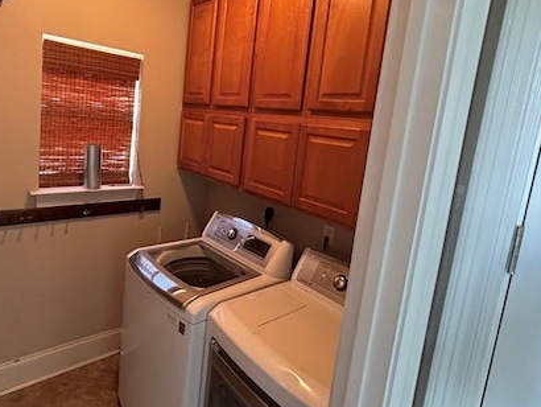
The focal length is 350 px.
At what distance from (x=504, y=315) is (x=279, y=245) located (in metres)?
1.21

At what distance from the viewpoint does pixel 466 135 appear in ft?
1.97

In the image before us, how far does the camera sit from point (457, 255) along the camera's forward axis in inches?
25.4

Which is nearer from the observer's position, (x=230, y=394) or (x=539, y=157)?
(x=539, y=157)

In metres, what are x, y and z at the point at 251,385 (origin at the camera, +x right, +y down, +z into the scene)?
(-0.07, 0.59, 1.25)

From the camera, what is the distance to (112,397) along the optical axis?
82.8 inches

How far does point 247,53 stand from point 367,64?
0.71 metres

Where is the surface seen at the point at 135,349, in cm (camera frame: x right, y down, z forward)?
(-67, 70, 176)

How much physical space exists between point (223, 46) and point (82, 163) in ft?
3.57

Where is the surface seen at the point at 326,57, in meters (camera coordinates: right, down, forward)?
(0.23, -0.61, 1.44)

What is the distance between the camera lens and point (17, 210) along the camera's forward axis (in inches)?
71.1

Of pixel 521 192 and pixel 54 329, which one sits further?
pixel 54 329

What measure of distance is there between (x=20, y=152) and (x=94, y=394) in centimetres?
145

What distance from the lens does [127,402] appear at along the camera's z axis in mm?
1874

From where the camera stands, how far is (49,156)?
1.88m

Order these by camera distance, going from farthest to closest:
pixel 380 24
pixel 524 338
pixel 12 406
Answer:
1. pixel 12 406
2. pixel 380 24
3. pixel 524 338

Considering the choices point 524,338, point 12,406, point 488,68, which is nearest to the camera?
point 488,68

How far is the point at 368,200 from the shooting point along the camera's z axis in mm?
651

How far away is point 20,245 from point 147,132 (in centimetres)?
97

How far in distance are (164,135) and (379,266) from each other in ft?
6.49

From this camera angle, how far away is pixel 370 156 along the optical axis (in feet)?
2.09

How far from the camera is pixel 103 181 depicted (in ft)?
6.99
